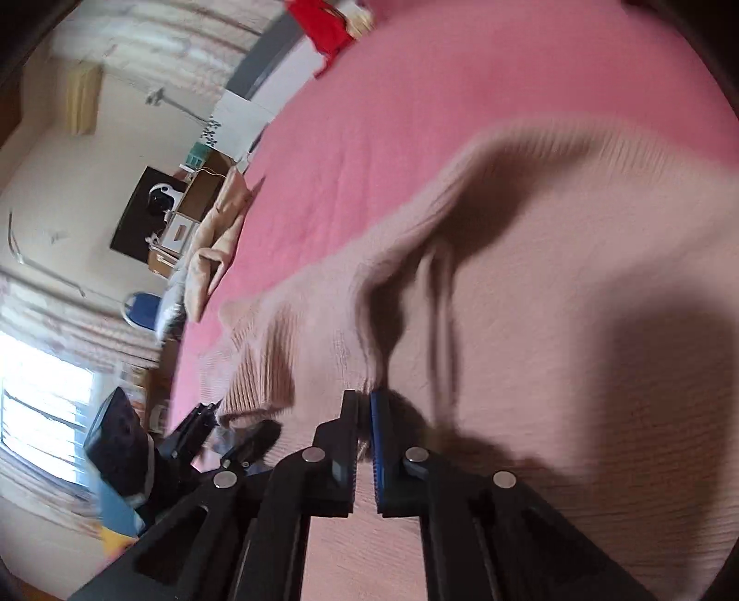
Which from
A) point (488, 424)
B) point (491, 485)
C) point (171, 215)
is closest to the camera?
point (491, 485)

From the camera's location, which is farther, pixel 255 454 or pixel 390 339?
pixel 255 454

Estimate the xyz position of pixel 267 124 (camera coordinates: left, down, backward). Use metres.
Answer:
(0.611, -1.245, -1.407)

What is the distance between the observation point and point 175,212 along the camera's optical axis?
4.949 feet

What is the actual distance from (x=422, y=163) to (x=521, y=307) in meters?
0.132

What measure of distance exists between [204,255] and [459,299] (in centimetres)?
51.4

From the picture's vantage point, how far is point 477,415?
0.101 metres

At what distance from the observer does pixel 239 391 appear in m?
0.183

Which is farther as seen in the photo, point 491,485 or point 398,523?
point 398,523

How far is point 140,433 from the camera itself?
18.2 cm

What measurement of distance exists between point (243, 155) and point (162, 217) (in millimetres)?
760

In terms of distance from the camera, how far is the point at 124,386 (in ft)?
4.046

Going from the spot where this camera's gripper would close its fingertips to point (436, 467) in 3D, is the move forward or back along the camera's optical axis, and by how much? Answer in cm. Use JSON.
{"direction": "back", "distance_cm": 5.7}

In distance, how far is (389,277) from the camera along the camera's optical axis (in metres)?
0.135

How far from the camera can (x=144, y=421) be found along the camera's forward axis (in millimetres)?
1228

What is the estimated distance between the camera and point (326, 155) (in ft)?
1.055

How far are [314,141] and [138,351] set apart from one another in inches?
70.37

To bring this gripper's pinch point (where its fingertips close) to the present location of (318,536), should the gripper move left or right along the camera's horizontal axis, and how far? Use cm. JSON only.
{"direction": "left", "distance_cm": 2.9}

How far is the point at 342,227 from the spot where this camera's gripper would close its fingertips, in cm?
14.9

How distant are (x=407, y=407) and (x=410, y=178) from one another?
151 millimetres

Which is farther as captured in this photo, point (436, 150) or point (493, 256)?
point (436, 150)

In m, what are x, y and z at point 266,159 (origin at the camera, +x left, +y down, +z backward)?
(0.277, -0.459, -0.680)

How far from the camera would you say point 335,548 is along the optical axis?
0.402ft

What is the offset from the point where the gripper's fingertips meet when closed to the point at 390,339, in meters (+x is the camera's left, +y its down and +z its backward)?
(-0.011, -0.028, -0.007)

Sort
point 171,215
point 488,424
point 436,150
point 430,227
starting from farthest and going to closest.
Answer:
point 171,215 > point 436,150 > point 430,227 > point 488,424

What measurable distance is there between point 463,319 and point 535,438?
0.058m

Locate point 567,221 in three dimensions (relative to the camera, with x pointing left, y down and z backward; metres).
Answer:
(-0.085, -0.042, -0.091)
